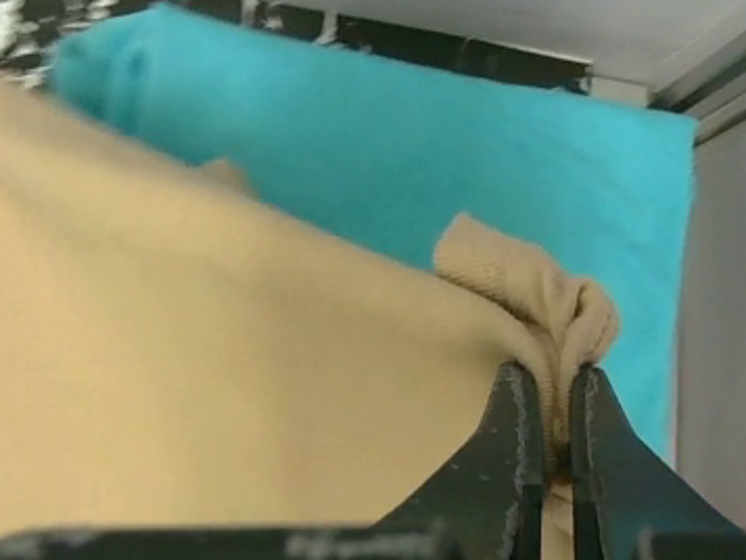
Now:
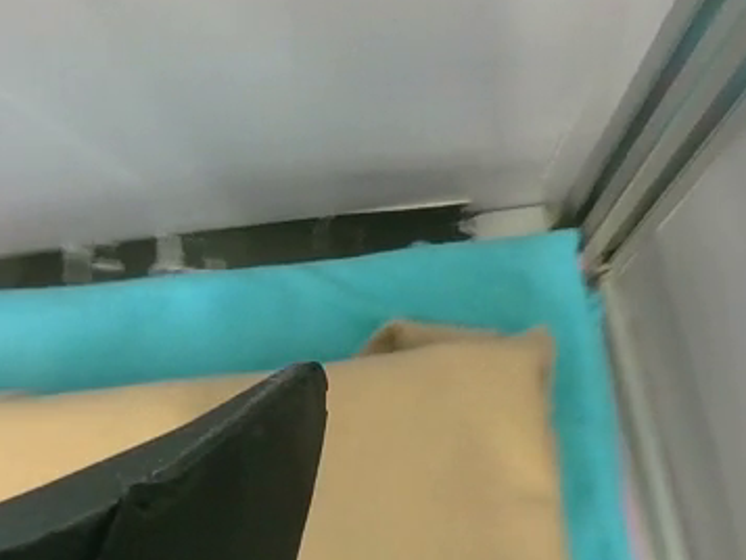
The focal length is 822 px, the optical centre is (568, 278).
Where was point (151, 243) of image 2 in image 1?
[318, 16]
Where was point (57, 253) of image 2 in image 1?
[237, 1]
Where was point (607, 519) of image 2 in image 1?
[659, 357]
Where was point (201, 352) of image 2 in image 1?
[371, 124]
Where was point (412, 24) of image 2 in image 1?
out of view
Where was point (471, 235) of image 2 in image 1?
[587, 93]
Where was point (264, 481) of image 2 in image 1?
on the gripper
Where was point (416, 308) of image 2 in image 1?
[551, 142]
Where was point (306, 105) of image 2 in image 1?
out of view
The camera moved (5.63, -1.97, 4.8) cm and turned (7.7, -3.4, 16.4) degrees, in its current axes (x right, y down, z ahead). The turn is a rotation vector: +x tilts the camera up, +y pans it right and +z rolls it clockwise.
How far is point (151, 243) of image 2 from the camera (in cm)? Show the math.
Match in image 1: (318, 16)
Lens distortion: small
Without the rotation = (318, 16) rotated by (-7.7, 3.4, -16.4) degrees = (330, 205)
Shift in x = 330 - 151 = 179 px
Pixels from centre = 330 - 568 = -238 px
Depth = (focal length * move right - pixels from centre * move ahead) / shift = (822 * 5.63 - (-238) * 4.8) / 179 = (4627.86 - (-1142.4)) / 179 = 5770.26 / 179 = 32.2 cm
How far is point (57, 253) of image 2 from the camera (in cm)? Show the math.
Match in image 1: (237, 1)
Lens distortion: small
Without the rotation = (237, 1) rotated by (-7.7, 3.4, -16.4) degrees = (254, 214)
Shift in x = 254 - 57 = 197 px
Pixels from centre = 254 - 568 = -314 px
Depth = (focal length * move right - pixels from centre * move ahead) / shift = (822 * 5.63 - (-314) * 4.8) / 197 = (4627.86 - (-1507.2)) / 197 = 6135.06 / 197 = 31.1 cm
